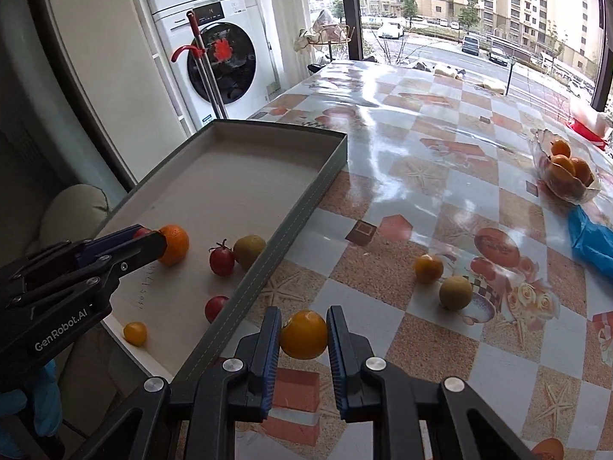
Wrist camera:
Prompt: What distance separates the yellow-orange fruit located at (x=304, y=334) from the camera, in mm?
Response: Approximately 104 mm.

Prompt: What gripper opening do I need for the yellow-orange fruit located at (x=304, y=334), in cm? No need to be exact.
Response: Approximately 2 cm.

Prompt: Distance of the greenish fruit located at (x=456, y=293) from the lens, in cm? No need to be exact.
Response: Approximately 16 cm.

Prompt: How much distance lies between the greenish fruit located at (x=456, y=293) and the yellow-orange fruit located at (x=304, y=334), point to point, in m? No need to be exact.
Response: Approximately 0.12 m.

